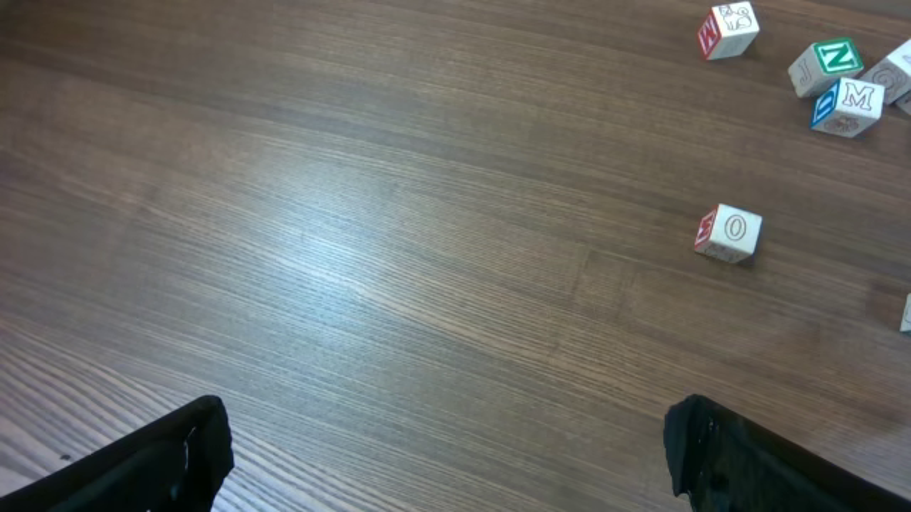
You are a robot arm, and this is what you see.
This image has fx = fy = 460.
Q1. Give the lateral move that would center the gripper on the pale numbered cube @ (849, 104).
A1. right by 30.3 centimetres

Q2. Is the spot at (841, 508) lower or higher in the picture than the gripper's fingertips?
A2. lower

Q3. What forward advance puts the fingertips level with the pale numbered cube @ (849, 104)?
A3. about 29.9 centimetres

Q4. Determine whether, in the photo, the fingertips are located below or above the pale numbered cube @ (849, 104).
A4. below

